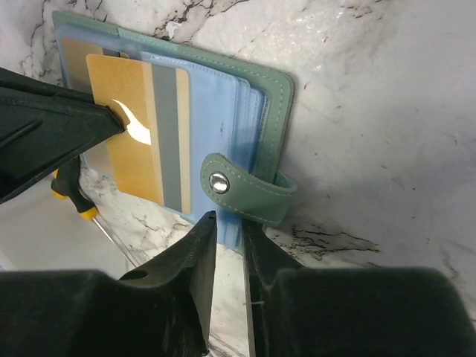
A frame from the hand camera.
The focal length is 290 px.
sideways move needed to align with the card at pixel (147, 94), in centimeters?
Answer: left: 3.9
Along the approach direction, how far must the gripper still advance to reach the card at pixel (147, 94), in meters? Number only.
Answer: 0.041
